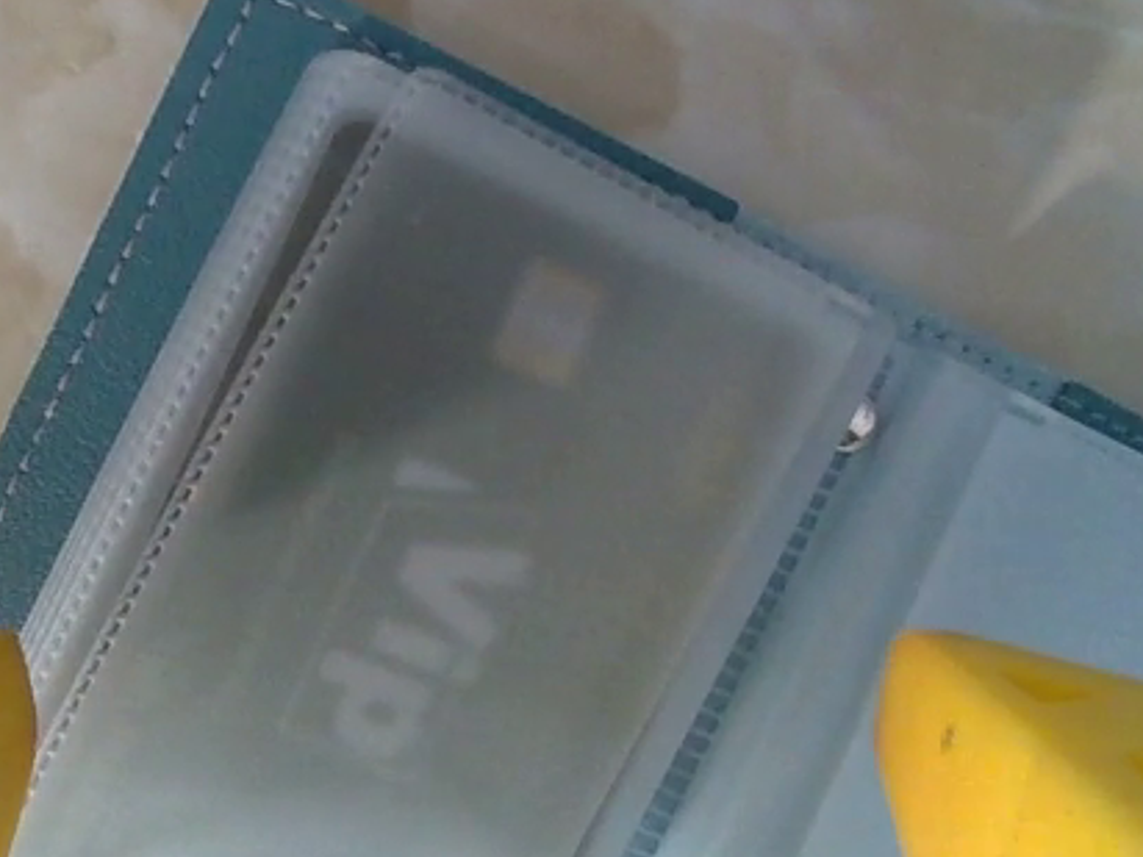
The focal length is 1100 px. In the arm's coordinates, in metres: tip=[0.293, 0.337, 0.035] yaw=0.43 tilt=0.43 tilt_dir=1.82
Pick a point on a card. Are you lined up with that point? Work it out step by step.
Card: at (453, 514)
Where the gripper would land: (446, 626)
Offset right in the picture ≈ 0.001 m
Offset up in the picture ≈ 0.011 m
Picture right, in the arm's axes = (cos(yaw), sin(yaw)) = (cos(0.43), sin(0.43)) = (0.909, 0.417)
Picture up, in the arm's axes = (-sin(yaw), cos(yaw)) = (-0.417, 0.909)
Move = offset right · picture right + offset up · picture up = 0.001 · (0.909, 0.417) + 0.011 · (-0.417, 0.909) = (-0.004, 0.010) m
Target = tip + move = (0.293, 0.337) + (-0.004, 0.010) = (0.289, 0.347) m
Length of the move = √((-0.004)² + 0.010²) = 0.011 m
Lined up (within 0.02 m)? 0.011 < 0.02, so yes
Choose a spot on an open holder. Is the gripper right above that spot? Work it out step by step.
Open holder: at (131, 292)
Where the gripper would land: (446, 626)
Offset right in the picture ≈ -0.031 m
Offset up in the picture ≈ 0.033 m
Picture right, in the arm's axes = (cos(yaw), sin(yaw)) = (cos(0.43), sin(0.43)) = (0.909, 0.417)
Picture up, in the arm's axes = (-sin(yaw), cos(yaw)) = (-0.417, 0.909)
Move = offset right · picture right + offset up · picture up = -0.031 · (0.909, 0.417) + 0.033 · (-0.417, 0.909) = (-0.042, 0.017) m
Target = tip + move = (0.293, 0.337) + (-0.042, 0.017) = (0.251, 0.354) m
Length of the move = √((-0.042)² + 0.017²) = 0.045 m
Lined up (within 0.02 m)? 0.045 ≥ 0.02, so no
